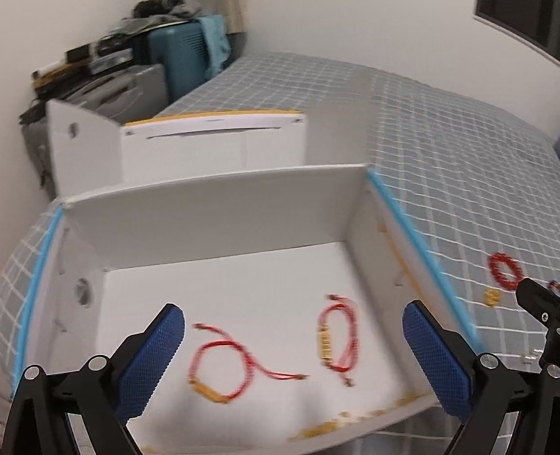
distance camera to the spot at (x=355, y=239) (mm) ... 326
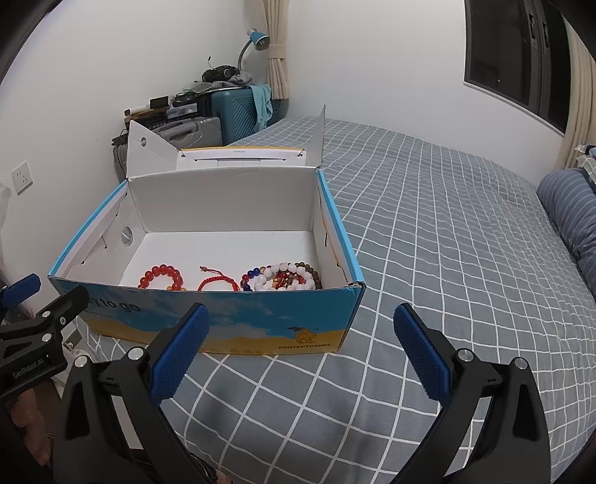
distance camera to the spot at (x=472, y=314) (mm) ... 258
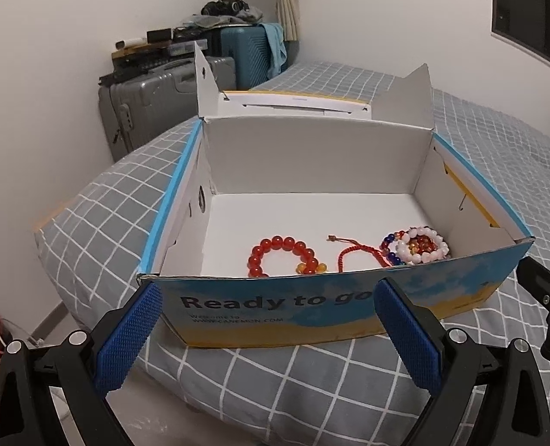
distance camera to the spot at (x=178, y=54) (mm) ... 709
